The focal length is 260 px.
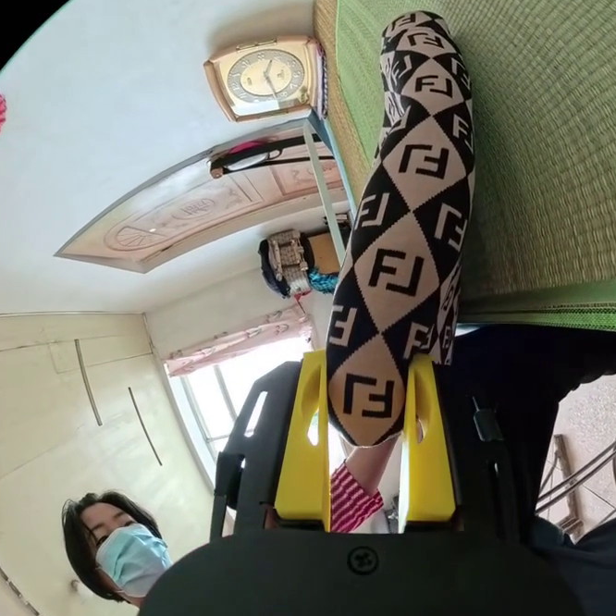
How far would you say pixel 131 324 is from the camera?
3.038 meters

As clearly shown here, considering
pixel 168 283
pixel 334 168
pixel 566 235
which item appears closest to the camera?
pixel 566 235

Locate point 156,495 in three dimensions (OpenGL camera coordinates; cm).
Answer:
(-190.5, -200.3, -225.3)

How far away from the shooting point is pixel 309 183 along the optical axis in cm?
185.2

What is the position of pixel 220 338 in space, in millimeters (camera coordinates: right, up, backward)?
(-1066, -328, -3083)

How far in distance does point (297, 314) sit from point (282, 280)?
2.479 ft

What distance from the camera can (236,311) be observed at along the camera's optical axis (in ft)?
10.273

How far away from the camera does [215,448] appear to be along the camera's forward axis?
3386 mm

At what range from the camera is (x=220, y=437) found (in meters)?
3.394

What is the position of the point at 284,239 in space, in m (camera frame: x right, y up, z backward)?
(-0.219, 0.619, -2.335)

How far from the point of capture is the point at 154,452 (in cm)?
258.2

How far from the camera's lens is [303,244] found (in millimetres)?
2378

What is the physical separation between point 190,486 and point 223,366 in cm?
174.0

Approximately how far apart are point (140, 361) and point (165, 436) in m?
1.009

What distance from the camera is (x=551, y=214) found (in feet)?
0.455

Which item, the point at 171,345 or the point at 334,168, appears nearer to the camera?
the point at 334,168

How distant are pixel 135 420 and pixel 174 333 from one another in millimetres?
1196

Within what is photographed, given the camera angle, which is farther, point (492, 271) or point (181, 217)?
point (181, 217)

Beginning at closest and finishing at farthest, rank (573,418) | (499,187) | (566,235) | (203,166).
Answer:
1. (566,235)
2. (499,187)
3. (573,418)
4. (203,166)

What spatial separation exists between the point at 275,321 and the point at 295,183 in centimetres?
158.6

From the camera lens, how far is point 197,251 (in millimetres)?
2257

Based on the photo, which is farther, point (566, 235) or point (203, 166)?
point (203, 166)

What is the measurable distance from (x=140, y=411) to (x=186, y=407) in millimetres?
780
